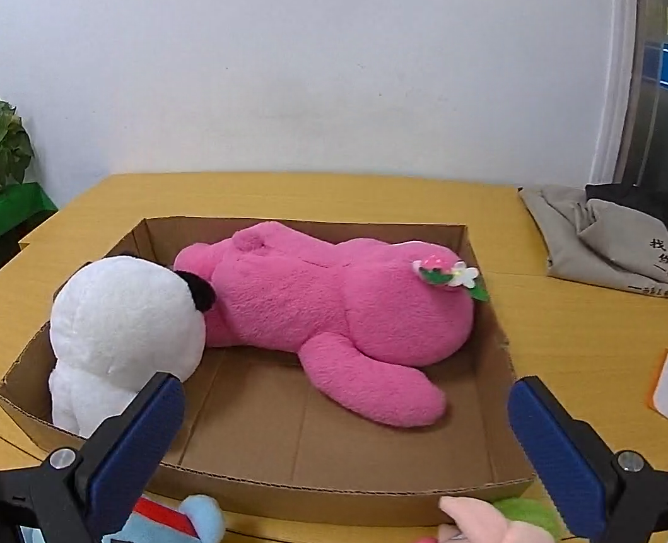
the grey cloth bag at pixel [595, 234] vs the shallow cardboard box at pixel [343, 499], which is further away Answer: the grey cloth bag
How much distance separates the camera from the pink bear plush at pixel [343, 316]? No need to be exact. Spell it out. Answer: thirty-seven centimetres
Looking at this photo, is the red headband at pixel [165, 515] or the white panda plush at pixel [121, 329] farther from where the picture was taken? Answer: the white panda plush
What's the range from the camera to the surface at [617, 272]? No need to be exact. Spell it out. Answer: fifty centimetres
